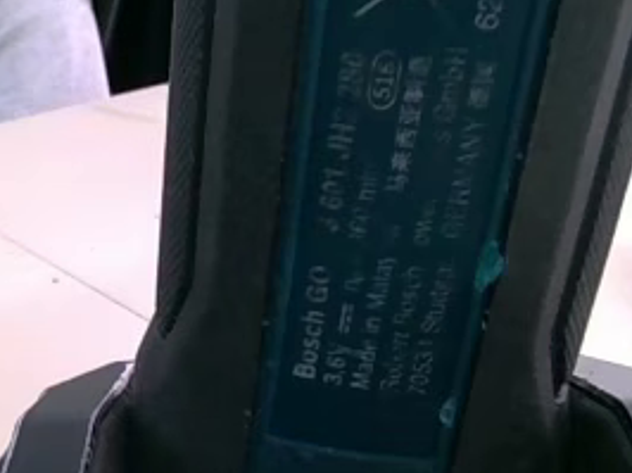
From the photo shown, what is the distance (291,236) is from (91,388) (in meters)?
0.027

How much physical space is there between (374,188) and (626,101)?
1.8cm

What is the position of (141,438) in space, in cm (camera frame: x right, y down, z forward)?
(-1.5, 1.7, 7.7)

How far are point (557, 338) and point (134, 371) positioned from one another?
35mm

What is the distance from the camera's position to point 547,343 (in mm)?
70

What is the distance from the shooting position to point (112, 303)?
1.380 ft

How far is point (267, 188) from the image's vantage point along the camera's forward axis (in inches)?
2.55

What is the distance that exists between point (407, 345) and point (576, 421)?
0.021m

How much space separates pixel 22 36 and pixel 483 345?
34.15 inches

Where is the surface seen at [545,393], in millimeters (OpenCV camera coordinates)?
(17, 12, 72)

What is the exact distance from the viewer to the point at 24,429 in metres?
0.074

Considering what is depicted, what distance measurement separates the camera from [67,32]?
0.881 meters

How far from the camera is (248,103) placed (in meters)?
0.064

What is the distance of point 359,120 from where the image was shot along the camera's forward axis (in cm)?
6.3

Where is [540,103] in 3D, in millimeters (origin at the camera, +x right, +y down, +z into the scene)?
(14, -8, 64)

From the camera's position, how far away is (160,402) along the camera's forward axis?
0.244ft

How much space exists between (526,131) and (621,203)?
0.012 meters

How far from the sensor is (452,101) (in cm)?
6.3
